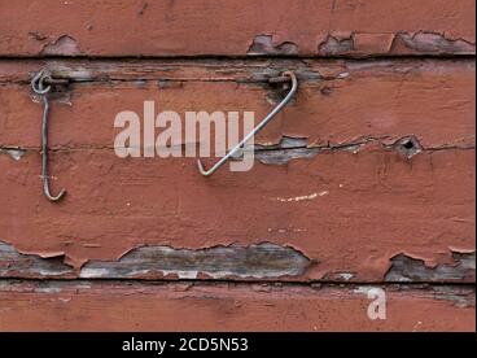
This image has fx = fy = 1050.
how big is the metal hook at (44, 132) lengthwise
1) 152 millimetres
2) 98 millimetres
2

